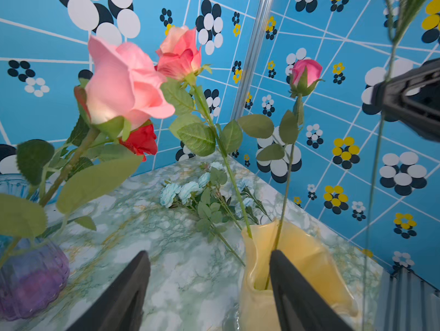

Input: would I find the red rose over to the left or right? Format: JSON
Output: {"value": "left"}
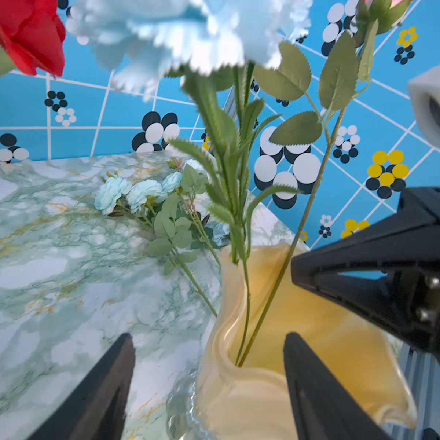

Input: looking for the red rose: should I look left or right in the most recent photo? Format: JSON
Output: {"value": "left"}
